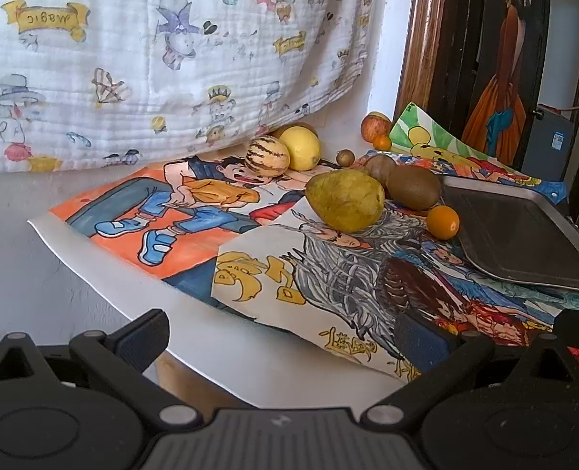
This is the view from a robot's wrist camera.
Question: Which of these two is further from the camera: the white cloth @ 126,38, the worktop @ 259,377?
Answer: white cloth

Question: Which of point 303,191 or point 33,248 is the shorter distance from the camera?
Answer: point 33,248

Question: Give me the direct distance from point 105,23 to the white cloth @ 126,38. Measure in cm. Digits only.
Answer: 2.5

Question: How far from the camera would you say point 208,295 is? Measure in cm. Digits only.
Answer: 20.6

Question: Seen from the camera, which is farther off, point 3,81 or point 105,23?
Answer: point 105,23

Question: Say the depth of point 423,266. Measure in cm. Digits only.
Answer: 26.7

